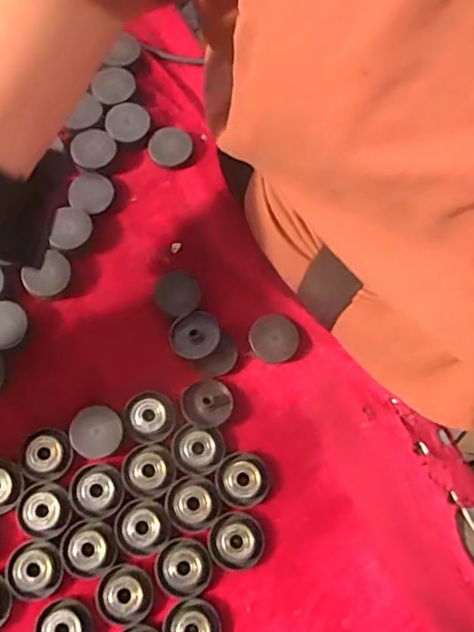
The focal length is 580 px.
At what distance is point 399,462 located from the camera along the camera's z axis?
1.251 feet

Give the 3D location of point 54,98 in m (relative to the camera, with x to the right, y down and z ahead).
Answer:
(-0.088, -0.104, 0.278)

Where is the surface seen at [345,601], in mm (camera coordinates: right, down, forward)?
(64, 171, 349)

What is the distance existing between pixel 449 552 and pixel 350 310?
0.16 metres

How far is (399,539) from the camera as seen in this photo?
363 millimetres

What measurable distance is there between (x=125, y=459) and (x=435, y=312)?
0.21m

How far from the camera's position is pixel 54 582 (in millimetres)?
333

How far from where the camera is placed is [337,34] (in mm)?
201

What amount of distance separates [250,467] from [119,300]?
5.66 inches

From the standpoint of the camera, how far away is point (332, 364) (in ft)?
1.31

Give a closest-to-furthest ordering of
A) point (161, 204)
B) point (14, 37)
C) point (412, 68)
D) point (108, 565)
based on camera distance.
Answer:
point (412, 68)
point (14, 37)
point (108, 565)
point (161, 204)

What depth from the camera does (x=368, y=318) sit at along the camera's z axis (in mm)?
342

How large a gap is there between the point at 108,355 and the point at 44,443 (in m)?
0.07

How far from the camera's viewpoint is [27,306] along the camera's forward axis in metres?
0.39

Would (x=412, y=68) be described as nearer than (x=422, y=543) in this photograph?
Yes

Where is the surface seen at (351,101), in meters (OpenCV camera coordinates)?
(0.039, -0.074, 0.207)

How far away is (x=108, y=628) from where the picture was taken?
1.085 ft

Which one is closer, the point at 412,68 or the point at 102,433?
the point at 412,68

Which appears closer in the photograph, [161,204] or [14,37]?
[14,37]

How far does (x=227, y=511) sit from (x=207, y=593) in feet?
0.16

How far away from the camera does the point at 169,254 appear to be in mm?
415

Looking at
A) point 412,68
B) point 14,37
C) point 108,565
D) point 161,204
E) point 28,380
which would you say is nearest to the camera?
point 412,68

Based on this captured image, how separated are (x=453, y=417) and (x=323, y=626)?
148 millimetres
